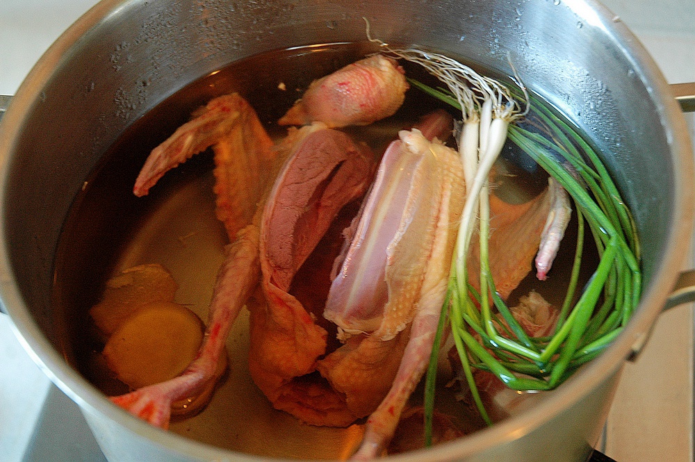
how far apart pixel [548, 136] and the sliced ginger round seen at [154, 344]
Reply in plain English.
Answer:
The distance of pixel [548, 136] from the sliced ginger round seen at [154, 344] is about 21.2 cm.
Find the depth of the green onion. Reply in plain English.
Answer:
The camera depth at the green onion is 36.6 cm.
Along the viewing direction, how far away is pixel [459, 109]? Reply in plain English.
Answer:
The estimated depth of pixel [459, 109] from the camera is 45.7 cm.
